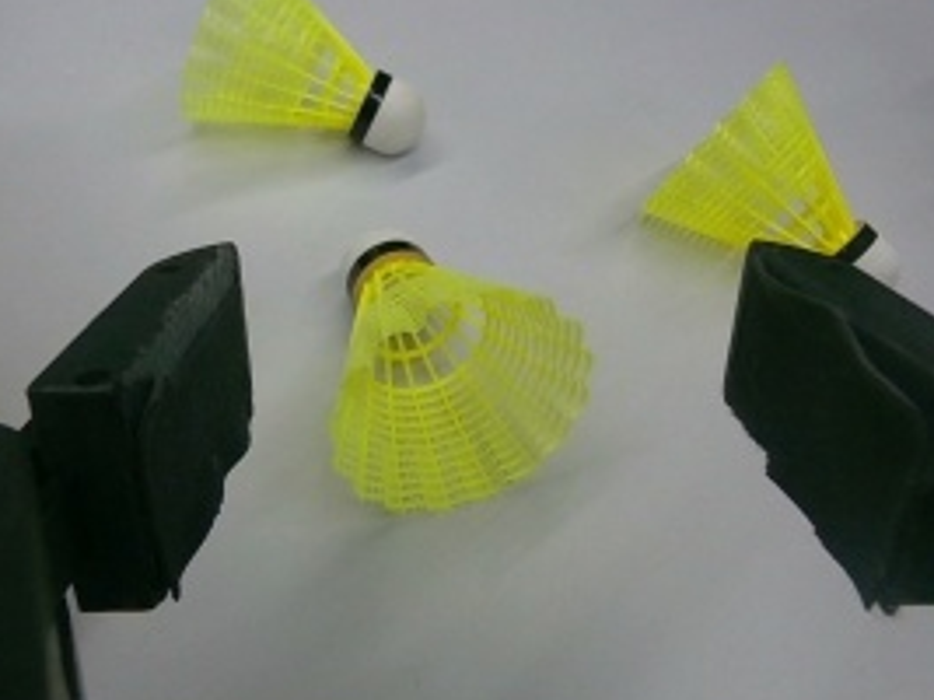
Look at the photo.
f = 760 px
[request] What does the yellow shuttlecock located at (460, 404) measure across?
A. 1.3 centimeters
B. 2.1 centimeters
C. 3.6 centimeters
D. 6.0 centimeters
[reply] D
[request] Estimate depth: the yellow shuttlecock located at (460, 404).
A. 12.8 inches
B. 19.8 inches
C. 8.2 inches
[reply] C
